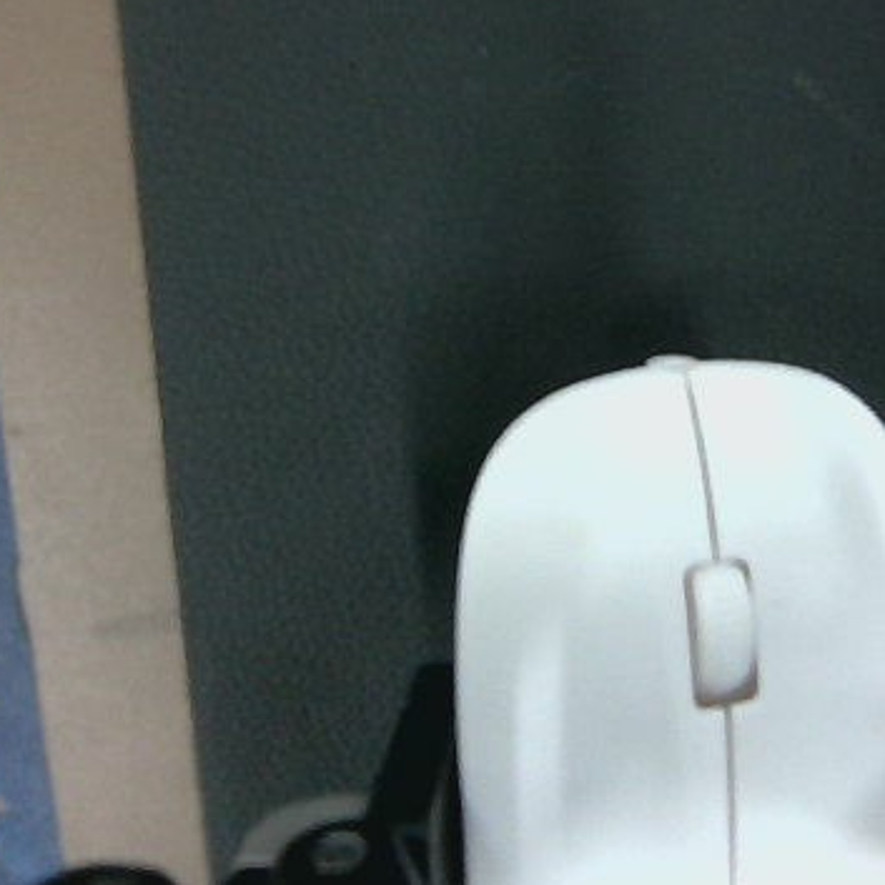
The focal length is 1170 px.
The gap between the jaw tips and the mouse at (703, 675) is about 3.4 cm.
